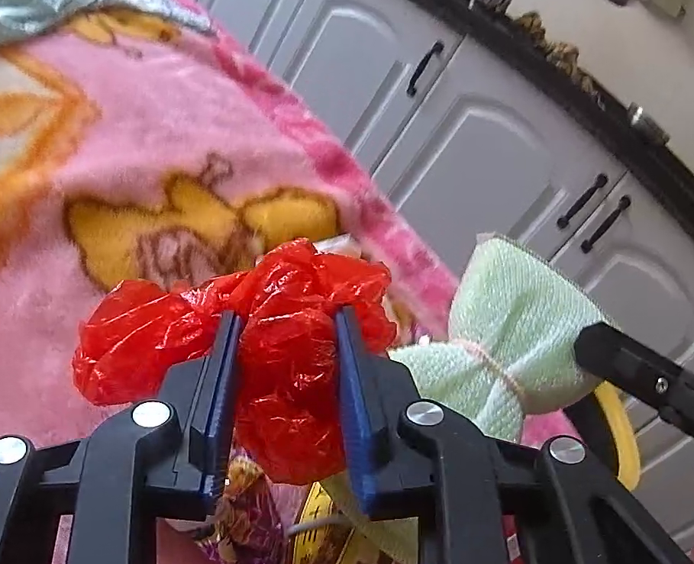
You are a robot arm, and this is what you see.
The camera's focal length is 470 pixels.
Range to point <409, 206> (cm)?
About 97.6 cm
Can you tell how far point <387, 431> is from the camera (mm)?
About 81 mm
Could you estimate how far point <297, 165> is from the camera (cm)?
About 38.6 cm
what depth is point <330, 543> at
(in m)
About 0.161 m
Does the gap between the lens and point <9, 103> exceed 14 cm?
Yes
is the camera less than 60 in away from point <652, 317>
Yes
